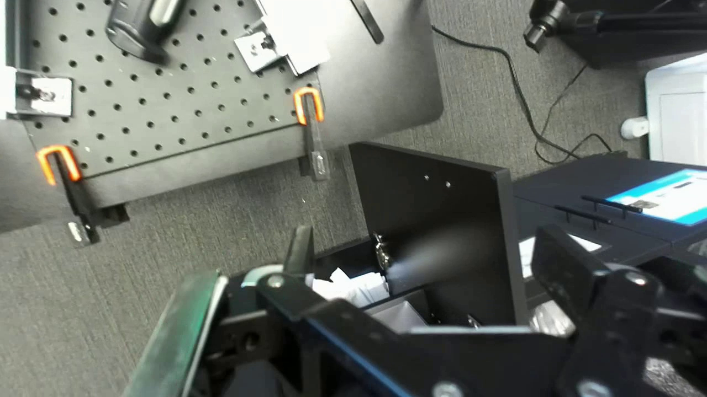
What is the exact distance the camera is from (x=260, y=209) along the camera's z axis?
129.7cm

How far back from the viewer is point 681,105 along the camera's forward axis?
1438 mm

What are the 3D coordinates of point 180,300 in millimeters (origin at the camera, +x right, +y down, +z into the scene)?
(-44, 26, 104)

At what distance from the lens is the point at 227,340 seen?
0.110 meters

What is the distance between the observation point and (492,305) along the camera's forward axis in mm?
612

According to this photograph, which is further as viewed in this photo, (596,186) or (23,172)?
(596,186)

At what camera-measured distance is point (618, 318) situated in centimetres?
9.1

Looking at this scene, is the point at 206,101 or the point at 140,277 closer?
the point at 206,101

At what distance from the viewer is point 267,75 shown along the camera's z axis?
46.7 cm

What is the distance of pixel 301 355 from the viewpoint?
0.098m

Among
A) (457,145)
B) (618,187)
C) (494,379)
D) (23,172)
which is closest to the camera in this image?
(494,379)

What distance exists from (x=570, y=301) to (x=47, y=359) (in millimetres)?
1519

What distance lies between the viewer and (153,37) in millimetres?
411

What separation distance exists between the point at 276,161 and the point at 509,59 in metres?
1.210

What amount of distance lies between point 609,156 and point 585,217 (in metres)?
0.544

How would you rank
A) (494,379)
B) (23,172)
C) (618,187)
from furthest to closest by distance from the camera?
(618,187), (23,172), (494,379)

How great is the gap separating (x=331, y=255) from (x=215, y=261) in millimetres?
372

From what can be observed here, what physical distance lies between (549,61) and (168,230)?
1.419 metres

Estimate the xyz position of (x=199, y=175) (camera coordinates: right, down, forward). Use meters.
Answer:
(-0.184, -0.029, 0.480)

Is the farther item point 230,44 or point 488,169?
point 488,169

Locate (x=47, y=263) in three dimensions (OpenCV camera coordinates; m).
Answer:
(-0.876, 0.183, 1.155)

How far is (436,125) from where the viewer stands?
1.396 meters

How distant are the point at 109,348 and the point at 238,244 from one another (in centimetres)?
49.7
